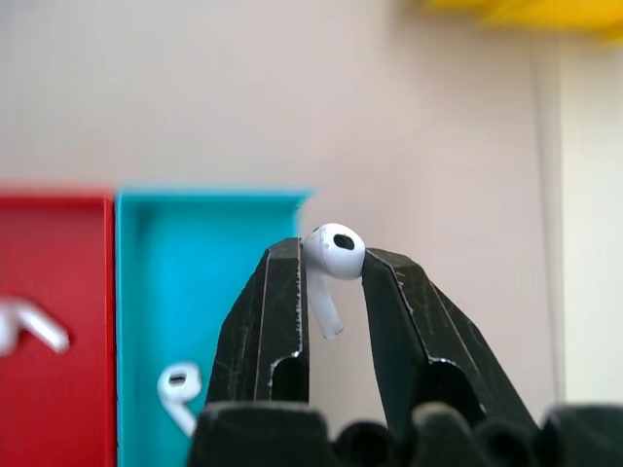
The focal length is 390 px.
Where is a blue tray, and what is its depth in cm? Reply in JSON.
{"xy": [191, 248], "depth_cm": 16.1}
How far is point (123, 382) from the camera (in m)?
0.136
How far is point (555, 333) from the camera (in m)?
0.230
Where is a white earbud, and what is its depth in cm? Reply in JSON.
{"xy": [180, 379], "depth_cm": 15.2}
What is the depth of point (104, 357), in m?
0.151
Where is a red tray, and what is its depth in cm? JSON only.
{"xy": [56, 248], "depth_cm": 15.2}
